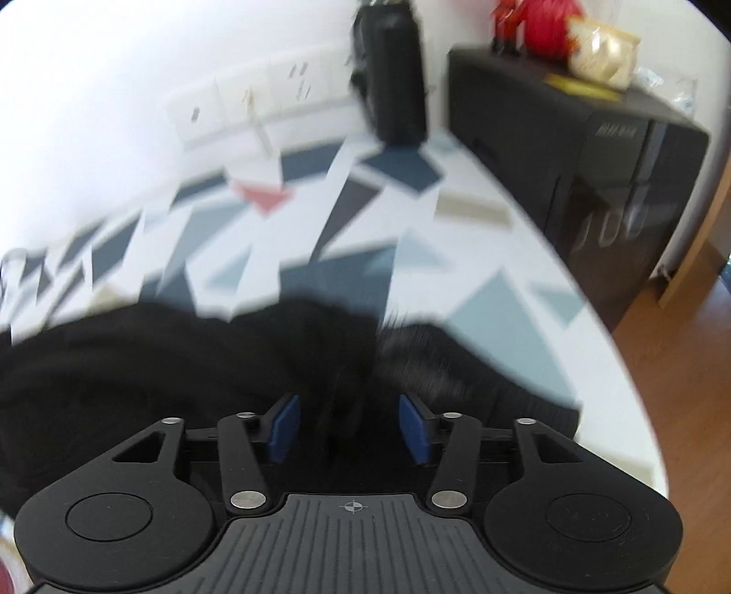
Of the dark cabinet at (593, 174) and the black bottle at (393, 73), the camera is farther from the black bottle.
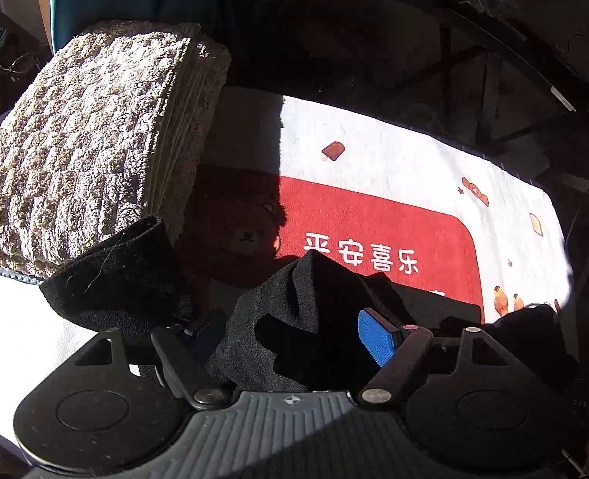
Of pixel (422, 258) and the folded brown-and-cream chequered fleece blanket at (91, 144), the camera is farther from pixel (422, 258).
